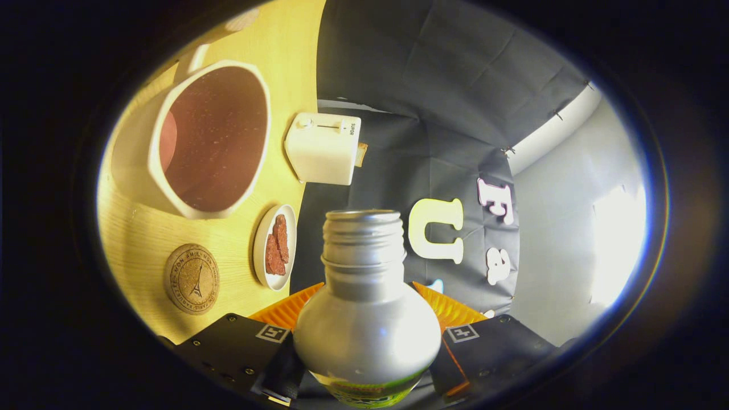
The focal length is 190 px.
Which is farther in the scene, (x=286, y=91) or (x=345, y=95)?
(x=345, y=95)

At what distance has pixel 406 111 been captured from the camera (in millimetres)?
777

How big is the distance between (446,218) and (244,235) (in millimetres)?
748

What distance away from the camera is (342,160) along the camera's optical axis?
402 mm

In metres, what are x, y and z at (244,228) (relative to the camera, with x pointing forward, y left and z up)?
(0.291, 0.230, -0.033)

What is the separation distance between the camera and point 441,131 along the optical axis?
880mm

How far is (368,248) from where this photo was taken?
0.244ft

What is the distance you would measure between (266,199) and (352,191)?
0.380m

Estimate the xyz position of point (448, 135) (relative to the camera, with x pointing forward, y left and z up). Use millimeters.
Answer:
(890, -444, 493)

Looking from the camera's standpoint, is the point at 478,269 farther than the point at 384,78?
Yes

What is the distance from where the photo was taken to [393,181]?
0.752 m

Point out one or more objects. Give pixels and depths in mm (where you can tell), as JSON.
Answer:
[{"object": "uncapped bottle", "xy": [367, 319], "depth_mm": 66}, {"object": "coaster", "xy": [192, 279]}, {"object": "cup", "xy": [208, 139]}]

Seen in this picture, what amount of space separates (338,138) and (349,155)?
0.053 meters

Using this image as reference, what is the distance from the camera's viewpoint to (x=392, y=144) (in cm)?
79.0

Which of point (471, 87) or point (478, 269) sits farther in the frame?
point (478, 269)

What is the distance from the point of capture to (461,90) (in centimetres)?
56.7

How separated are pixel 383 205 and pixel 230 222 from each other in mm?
552

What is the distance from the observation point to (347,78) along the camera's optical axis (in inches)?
22.60
